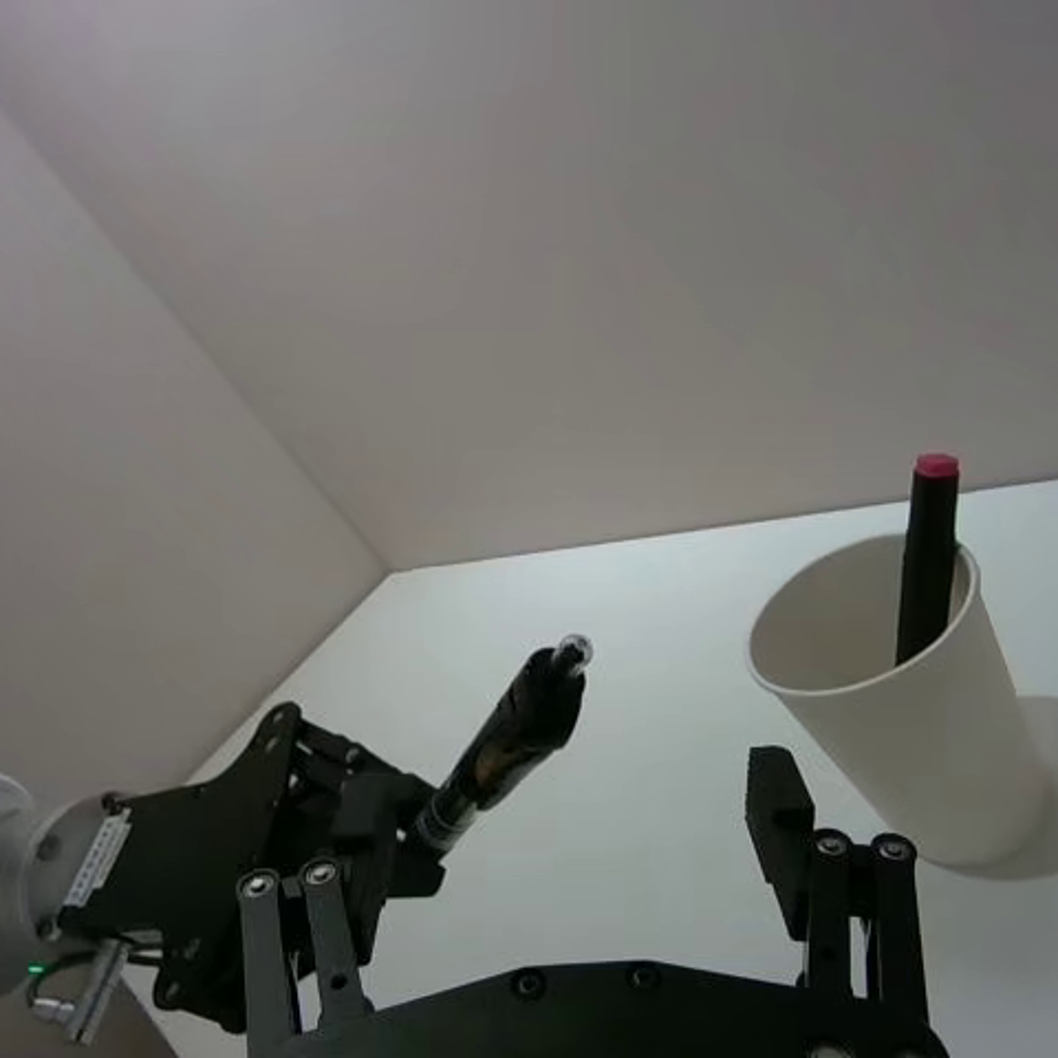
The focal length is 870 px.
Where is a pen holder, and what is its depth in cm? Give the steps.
Pixel: (929, 732)
Endpoints: (815, 563), (1041, 813)
Size in the image = √((1041 - 815)² + (813 - 563)²) = 337 px
Actual size ≈ 13.2 cm
Depth = focal length × actual size / size in the image = 870 × 13.2 / 337 = 34.1 cm
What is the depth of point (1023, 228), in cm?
42.2
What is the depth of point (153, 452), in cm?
88.4
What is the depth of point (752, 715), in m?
0.502
